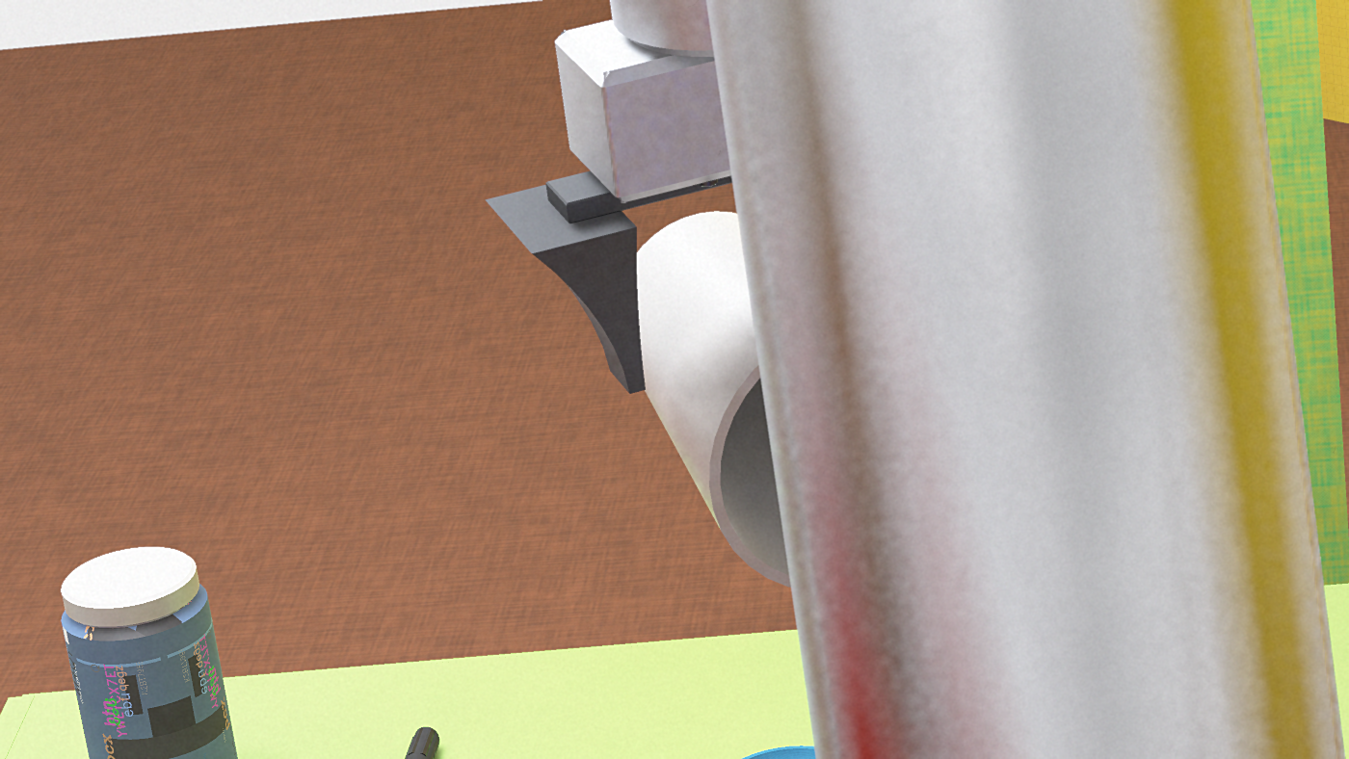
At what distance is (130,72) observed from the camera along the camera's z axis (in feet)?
16.489

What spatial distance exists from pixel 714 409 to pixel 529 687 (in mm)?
1284

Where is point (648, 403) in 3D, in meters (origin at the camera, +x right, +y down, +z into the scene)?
(-0.026, 0.023, 3.760)

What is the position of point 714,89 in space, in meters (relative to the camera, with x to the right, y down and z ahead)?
(0.010, -0.074, 0.976)

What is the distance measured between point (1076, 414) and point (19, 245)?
398.4 cm

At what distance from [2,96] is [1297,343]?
274.0 cm

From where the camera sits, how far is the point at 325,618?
338.9cm

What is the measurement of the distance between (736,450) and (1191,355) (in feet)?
1.705

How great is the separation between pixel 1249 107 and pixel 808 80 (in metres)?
0.065

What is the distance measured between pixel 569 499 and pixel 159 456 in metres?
0.470

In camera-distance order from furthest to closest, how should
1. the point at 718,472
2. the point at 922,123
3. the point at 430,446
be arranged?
1. the point at 430,446
2. the point at 718,472
3. the point at 922,123

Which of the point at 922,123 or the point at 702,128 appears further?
the point at 702,128

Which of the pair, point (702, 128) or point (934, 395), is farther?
point (702, 128)

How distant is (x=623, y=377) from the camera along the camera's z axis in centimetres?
101.5

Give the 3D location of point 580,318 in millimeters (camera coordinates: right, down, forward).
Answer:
(-98, -64, 3996)

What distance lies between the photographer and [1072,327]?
1.764 ft

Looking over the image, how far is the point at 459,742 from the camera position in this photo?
2.194m

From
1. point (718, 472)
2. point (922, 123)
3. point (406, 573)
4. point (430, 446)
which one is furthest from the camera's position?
point (430, 446)

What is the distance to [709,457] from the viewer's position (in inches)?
38.50

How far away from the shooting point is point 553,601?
336.5cm

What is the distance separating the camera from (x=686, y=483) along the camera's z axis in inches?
140.48

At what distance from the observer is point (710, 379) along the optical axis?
98.9cm
